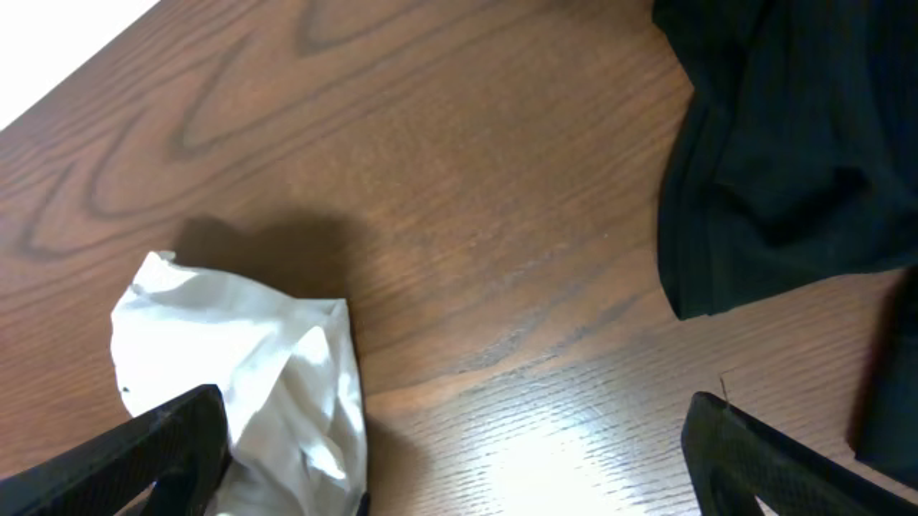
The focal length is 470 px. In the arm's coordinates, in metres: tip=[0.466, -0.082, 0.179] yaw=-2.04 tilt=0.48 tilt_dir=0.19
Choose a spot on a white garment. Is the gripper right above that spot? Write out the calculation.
White garment: pixel (208, 328)
Spot straight below the gripper: (552, 298)
Offset right in the picture ≈ -0.206 m
Offset up in the picture ≈ -0.024 m
Picture right, in the arm's axes = (cos(yaw), sin(yaw)) = (cos(-2.04), sin(-2.04)) = (-0.452, -0.892)
Picture up, in the arm's axes = (-sin(yaw), cos(yaw)) = (0.892, -0.452)
Move = offset right · picture right + offset up · picture up = -0.206 · (-0.452, -0.892) + (-0.024) · (0.892, -0.452) = (0.072, 0.195) m
New position = tip + move = (0.466, -0.082) + (0.072, 0.195) = (0.538, 0.113) m
Length of the move = √(0.072² + 0.195²) = 0.208 m
Lined up (within 0.02 m)? 0.208 ≥ 0.02, so no
